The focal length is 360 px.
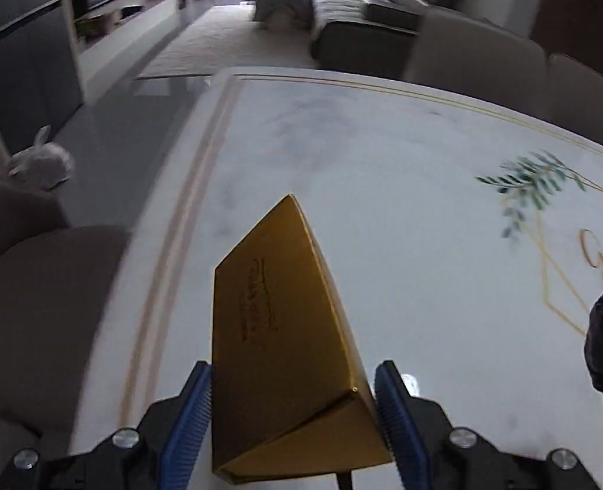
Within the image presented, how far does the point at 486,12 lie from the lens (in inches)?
69.79

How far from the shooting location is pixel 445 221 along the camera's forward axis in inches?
14.17

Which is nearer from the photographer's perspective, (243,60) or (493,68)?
(493,68)

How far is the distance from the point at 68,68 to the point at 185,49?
1149mm

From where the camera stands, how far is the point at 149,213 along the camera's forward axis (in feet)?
1.088

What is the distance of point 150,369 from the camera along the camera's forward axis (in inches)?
9.12

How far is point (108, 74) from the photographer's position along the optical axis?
2339mm

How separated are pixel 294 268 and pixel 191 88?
7.775ft

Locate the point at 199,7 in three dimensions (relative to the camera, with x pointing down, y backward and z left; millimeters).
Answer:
(-3227, -3939, 1324)

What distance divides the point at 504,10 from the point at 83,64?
9.469ft

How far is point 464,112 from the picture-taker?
557 mm

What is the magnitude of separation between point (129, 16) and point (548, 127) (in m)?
3.819

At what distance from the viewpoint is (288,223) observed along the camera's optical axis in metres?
0.153

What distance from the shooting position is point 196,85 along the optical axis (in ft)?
7.084

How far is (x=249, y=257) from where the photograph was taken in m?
0.155

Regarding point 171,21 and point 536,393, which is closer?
point 536,393

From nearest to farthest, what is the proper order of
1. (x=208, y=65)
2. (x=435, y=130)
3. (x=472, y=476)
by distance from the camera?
(x=472, y=476), (x=435, y=130), (x=208, y=65)

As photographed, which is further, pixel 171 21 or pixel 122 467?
pixel 171 21

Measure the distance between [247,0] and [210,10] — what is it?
77.1 cm

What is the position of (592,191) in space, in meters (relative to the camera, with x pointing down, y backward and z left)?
(-0.108, -0.467, -0.501)

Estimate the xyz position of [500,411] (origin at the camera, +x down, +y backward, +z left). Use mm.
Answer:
(125, -228, -157)

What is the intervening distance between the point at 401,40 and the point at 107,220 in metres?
2.004

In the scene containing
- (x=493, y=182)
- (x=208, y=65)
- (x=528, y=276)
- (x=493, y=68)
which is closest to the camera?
(x=528, y=276)
